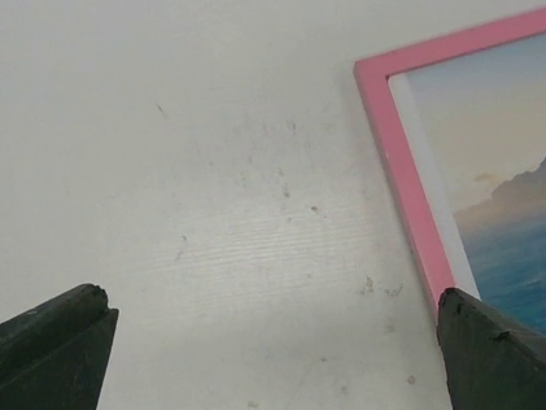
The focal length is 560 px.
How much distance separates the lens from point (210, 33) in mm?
516

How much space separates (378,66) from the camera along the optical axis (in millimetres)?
503

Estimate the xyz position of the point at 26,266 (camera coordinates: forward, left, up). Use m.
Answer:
(0.495, 0.216, -0.054)

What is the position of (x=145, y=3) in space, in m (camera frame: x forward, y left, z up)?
(0.523, 0.115, 0.183)

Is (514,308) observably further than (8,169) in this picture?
No

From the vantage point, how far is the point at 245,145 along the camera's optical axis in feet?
1.64

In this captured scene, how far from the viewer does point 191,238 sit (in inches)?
19.38

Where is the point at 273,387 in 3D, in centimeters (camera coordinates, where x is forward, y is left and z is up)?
(47.2, 0.0, -15.6)

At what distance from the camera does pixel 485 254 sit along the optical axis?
47.8 cm

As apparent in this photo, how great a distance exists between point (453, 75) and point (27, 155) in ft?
1.27

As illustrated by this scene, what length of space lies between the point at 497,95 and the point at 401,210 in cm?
13.5

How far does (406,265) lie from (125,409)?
272 mm

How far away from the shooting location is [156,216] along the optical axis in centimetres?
49.6

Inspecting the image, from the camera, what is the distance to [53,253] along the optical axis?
495 millimetres

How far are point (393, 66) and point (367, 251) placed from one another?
16.6 centimetres

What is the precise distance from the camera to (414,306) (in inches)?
18.75

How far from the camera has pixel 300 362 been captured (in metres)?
0.47

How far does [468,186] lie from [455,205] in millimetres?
21

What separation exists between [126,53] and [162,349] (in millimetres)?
266
